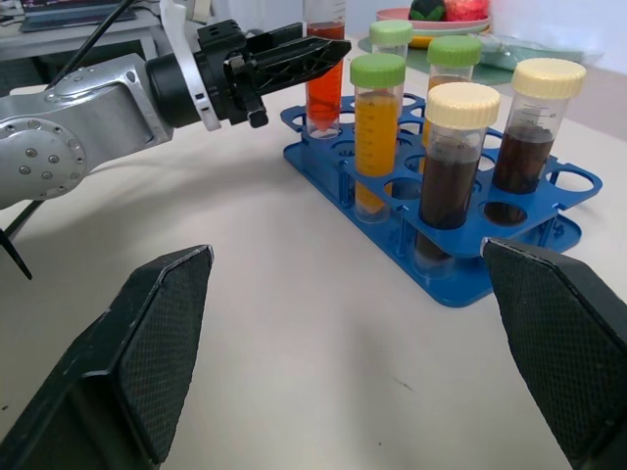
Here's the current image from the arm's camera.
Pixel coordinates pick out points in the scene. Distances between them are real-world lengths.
Q: I want to know how far point [546, 76] is from point [486, 109]. A rough figure will do. Tell me briefly.
A: Around 2 inches, point to point.
Q: From this vantage point, how far off is point [546, 76]? A rough figure will do. Tell me briefly.
A: Roughly 8 inches from the viewpoint.
Q: Who's farther from the camera here, point [173, 378] or point [352, 386]? Tell me briefly.
A: Point [352, 386] is the more distant one.
Q: Now find how far point [162, 356] is from point [352, 386]. A rough figure will do. Tell me briefly.
A: Around 6 inches.
Q: Could you figure out which of point [543, 71] and point [162, 356] is farther away? Tell me briefly.
A: Point [543, 71] is further away.
Q: In three-dimensional space, how far apart are point [583, 352] and point [543, 71]? A rough figure will do. Tell me briefly.
A: They're about 8 inches apart.
